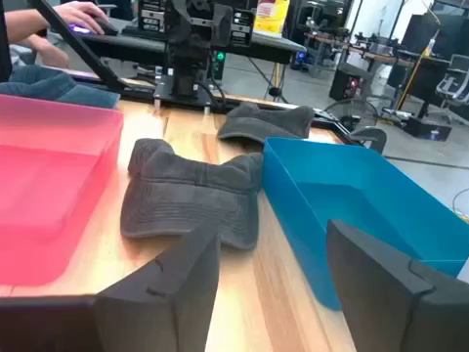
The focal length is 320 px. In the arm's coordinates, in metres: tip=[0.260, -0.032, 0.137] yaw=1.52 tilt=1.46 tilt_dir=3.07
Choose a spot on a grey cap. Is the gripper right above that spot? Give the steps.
Grey cap: pixel (192, 197)
Spot straight below the gripper: below the picture
Gap right in the picture ≈ -0.045 m
Gap up in the picture ≈ 0.186 m
Picture right, in the arm's axes = (cos(yaw), sin(yaw)) = (cos(1.52), sin(1.52)) = (0.051, 0.999)
Picture up, in the arm's axes = (-sin(yaw), cos(yaw)) = (-0.999, 0.051)
Move = gap right × picture right + gap up × picture up = -0.045 × (0.051, 0.999) + 0.186 × (-0.999, 0.051) = (-0.188, -0.035) m
Goal = tip + move = (0.260, -0.032) + (-0.188, -0.035) = (0.072, -0.067) m
Length of the move = √((-0.188)² + (-0.035)²) = 0.191 m
Lined up (within 0.02 m)? 0.191 ≥ 0.02, so no
